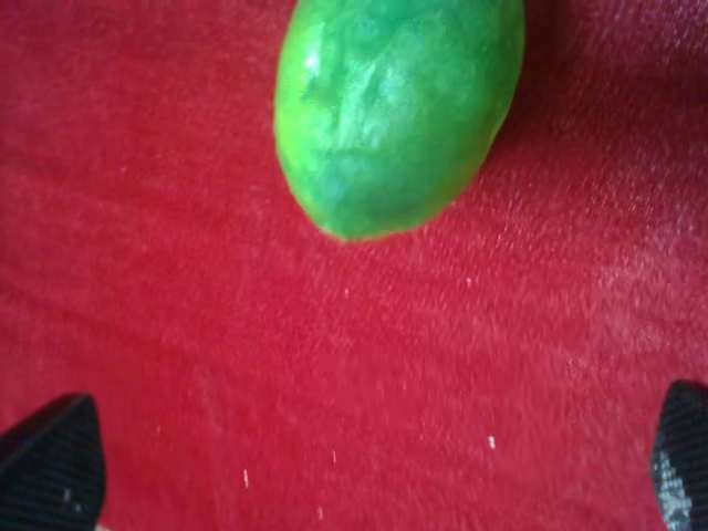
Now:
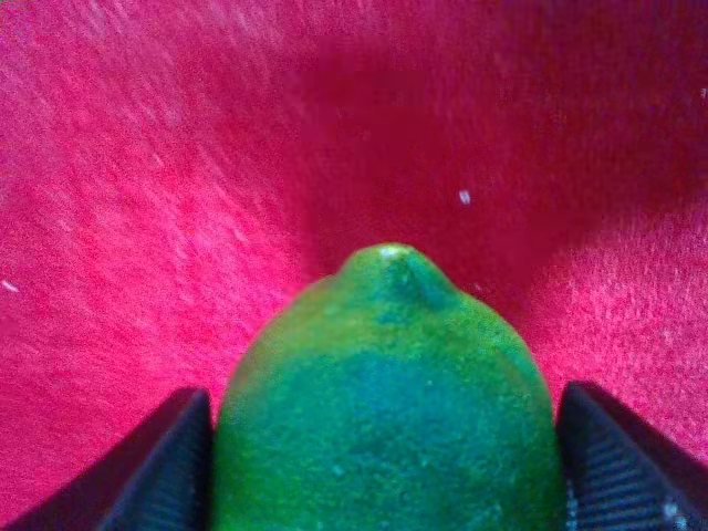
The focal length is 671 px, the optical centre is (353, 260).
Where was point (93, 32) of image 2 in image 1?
out of view
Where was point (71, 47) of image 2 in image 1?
out of view
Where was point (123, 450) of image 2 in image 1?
on the gripper
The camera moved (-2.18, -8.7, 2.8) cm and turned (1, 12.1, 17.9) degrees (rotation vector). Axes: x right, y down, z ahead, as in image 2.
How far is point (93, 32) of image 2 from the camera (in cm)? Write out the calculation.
Match in image 1: out of view, so can't triangulate
Estimated depth ≈ 15.7 cm
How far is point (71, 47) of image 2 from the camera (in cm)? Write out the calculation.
Match in image 1: out of view, so can't triangulate
Estimated depth ≈ 15.9 cm
